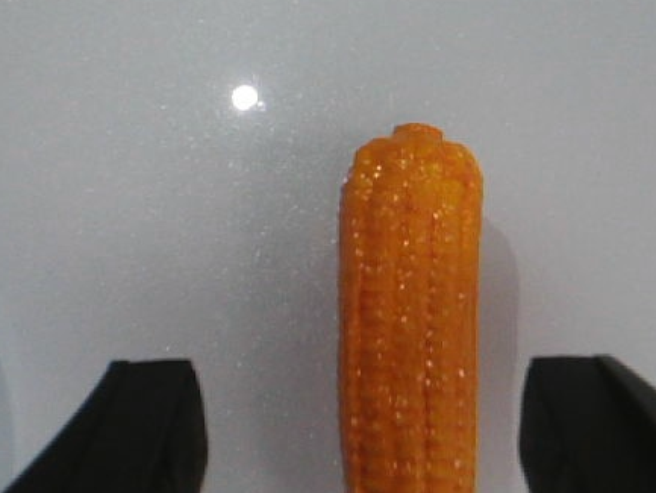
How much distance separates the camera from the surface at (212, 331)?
26 cm.
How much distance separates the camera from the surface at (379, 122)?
27 cm.
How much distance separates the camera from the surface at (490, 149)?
27 cm.
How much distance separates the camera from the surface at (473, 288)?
22 cm.
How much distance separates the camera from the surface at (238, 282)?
27 cm.
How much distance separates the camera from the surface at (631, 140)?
26 cm.
